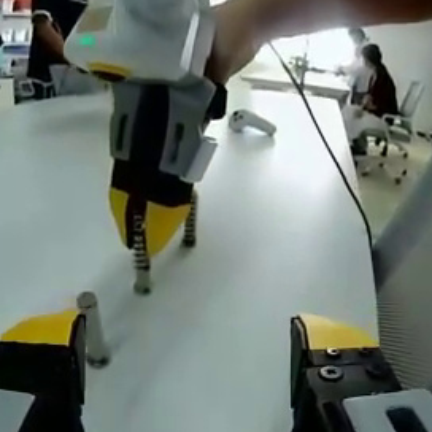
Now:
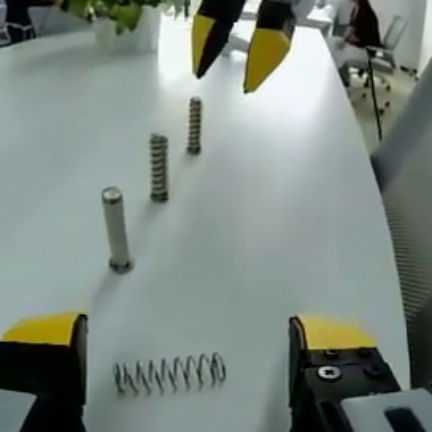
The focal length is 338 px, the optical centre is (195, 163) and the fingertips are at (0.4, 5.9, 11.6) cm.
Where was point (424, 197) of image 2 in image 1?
[423, 285]
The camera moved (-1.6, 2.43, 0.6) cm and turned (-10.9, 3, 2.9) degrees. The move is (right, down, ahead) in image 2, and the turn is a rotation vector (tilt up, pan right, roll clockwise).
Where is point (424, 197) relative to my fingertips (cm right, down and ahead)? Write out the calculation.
Match in image 1: (423, 285)
Lens distortion: too large to triangulate
Depth ≈ 25.4 cm
Right of the camera ≈ 20.8 cm
Down from the camera ≈ 3.1 cm
From the fingertips = (right, down, depth) - fingertips = (20.8, 3.1, 25.4) - (0.4, 5.9, 11.6) = (20.4, -2.8, 13.8) cm
Would the fingertips close on that exact spot? no
